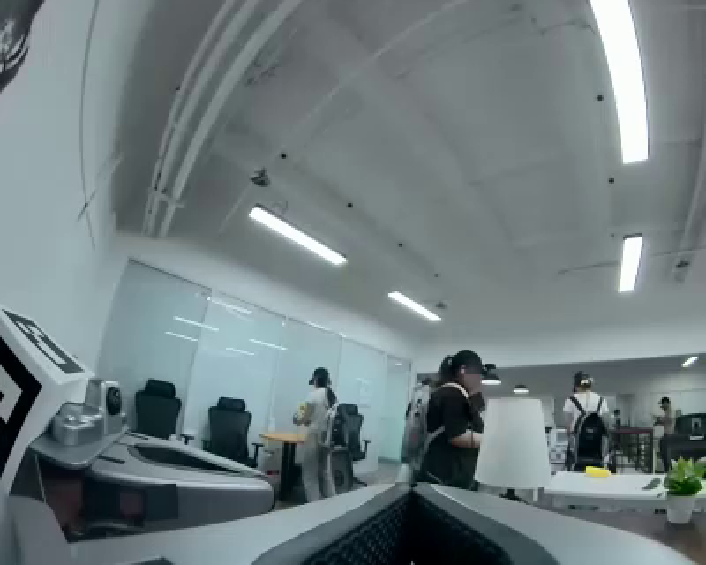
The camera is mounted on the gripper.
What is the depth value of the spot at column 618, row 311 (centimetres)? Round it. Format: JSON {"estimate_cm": 294}
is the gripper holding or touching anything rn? Nothing that I can see
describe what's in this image A wide-angle view of a bright office with people wearing caps and backpacks, black office chairs by a glass wall, a white lampshade, a potted plant on a table and grey equipment up close.
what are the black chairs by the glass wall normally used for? They're for sitting on, usually while working at a desk.
